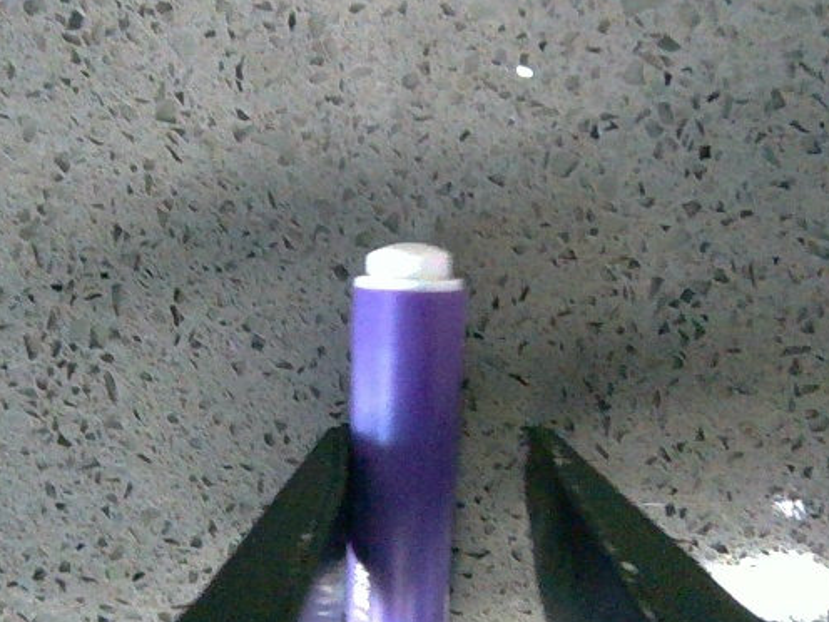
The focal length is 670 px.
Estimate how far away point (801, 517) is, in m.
0.10
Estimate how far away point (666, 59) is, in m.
0.10
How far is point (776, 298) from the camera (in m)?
0.10
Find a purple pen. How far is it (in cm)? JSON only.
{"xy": [410, 298], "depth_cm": 8.8}
